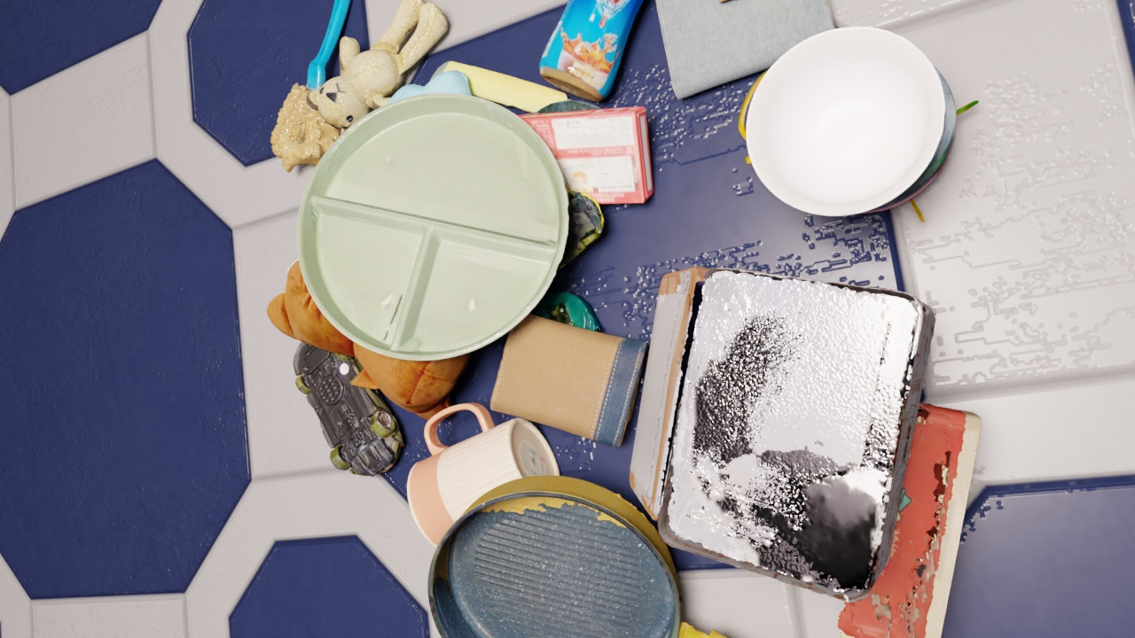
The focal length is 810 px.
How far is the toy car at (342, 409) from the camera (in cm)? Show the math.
Opposite edges: (306, 344), (368, 476)
Actual size ≈ 14.2 cm
Size in the image = √((368 - 306)² + (476 - 344)²) = 146 px
Distance from the camera = focal length · actual size / size in the image = 810 · 14.2 / 146 = 78.8 cm
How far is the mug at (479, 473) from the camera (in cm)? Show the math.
Opposite edges: (409, 509), (542, 433)
Actual size ≈ 13.1 cm
Size in the image = √((542 - 409)² + (509 - 433)²) = 153 px
Distance from the camera = focal length · actual size / size in the image = 810 · 13.1 / 153 = 69.4 cm
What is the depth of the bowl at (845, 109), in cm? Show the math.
Opposite edges: (744, 120), (946, 120)
Actual size ≈ 13.2 cm
Size in the image = 946 - 744 = 202 px
Distance from the camera = focal length · actual size / size in the image = 810 · 13.2 / 202 = 52.9 cm
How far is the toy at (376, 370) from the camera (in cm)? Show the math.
Opposite edges: (275, 296), (450, 392)
Actual size ≈ 18.1 cm
Size in the image = √((450 - 275)² + (392 - 296)²) = 200 px
Distance from the camera = focal length · actual size / size in the image = 810 · 18.1 / 200 = 73.3 cm
